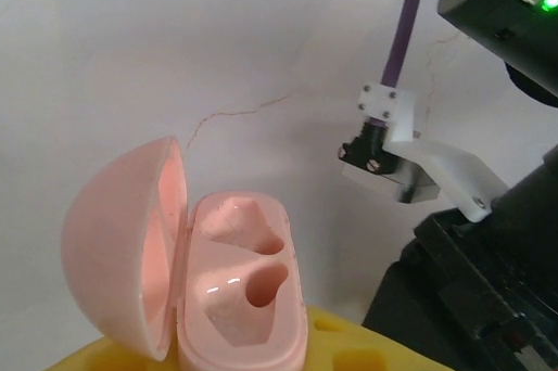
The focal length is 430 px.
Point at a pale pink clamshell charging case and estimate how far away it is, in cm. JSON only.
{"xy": [240, 306], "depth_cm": 7.3}
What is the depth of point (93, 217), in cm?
6.5
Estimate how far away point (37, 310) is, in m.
0.201
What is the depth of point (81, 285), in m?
0.061
